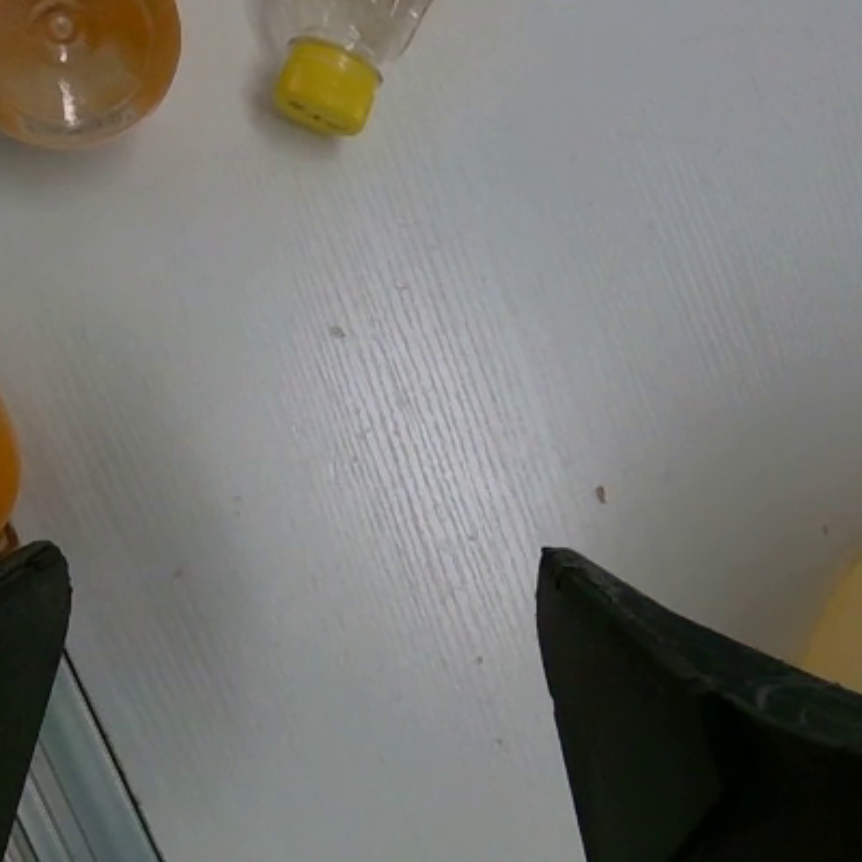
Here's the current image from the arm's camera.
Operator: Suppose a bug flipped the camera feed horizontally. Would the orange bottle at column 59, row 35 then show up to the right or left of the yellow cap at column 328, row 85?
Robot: right
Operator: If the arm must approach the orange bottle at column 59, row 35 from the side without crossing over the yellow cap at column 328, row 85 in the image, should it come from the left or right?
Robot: left
